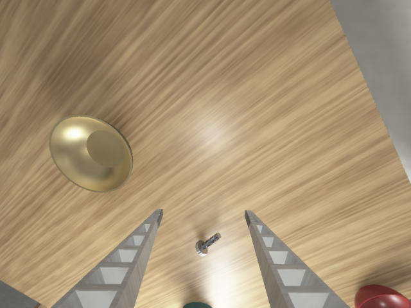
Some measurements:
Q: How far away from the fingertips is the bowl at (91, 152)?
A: About 9.2 in.
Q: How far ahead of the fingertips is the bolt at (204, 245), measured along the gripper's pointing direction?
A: About 3.8 in.
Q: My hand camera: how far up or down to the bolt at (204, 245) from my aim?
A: Down 6.7 in.
